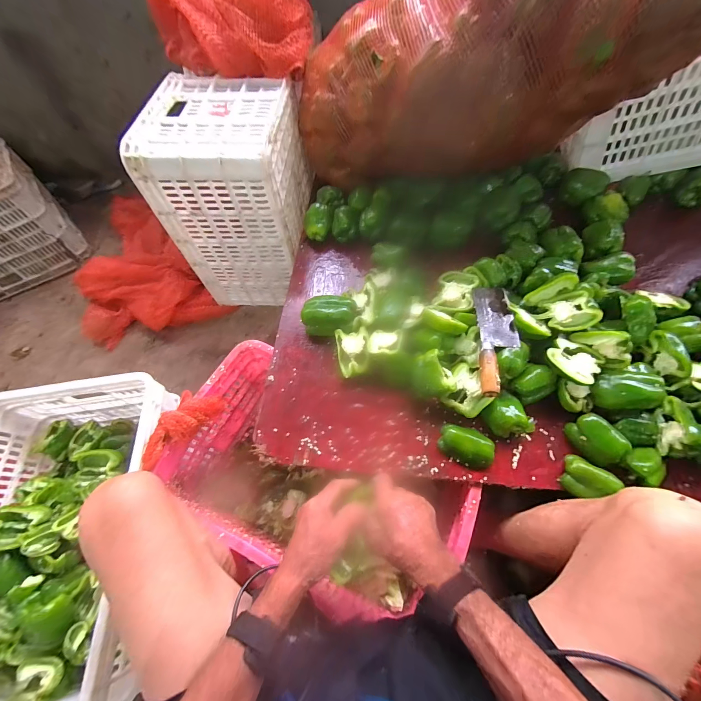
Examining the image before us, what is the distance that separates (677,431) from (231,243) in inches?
37.44

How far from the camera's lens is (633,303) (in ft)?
1.792

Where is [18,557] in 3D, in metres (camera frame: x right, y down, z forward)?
(-0.616, 0.384, 0.573)

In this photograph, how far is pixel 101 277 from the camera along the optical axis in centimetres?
100.4

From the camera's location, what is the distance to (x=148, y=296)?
3.210ft

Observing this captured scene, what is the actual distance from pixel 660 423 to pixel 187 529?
0.741m

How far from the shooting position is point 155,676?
1.001 feet

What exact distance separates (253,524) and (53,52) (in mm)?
1592

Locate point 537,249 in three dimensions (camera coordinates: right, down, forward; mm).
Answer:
(383, -207, 632)

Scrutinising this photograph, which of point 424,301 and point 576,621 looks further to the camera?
point 424,301

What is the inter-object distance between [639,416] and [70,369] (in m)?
1.391

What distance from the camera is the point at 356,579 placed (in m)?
0.569

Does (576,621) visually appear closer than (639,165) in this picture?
Yes

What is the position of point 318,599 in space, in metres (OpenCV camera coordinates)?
(-0.048, 0.369, 0.458)

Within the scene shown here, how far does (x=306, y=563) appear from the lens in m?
0.360

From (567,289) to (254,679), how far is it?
69.2 cm

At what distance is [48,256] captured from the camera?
3.613ft

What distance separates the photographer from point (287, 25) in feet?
2.173

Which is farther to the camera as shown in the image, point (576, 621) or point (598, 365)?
point (598, 365)

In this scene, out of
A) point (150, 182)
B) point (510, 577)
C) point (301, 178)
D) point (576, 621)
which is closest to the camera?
point (576, 621)

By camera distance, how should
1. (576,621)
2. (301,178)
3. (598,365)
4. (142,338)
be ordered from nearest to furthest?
(576,621)
(598,365)
(301,178)
(142,338)

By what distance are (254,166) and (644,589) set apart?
811 millimetres

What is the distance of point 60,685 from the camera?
1.648 feet
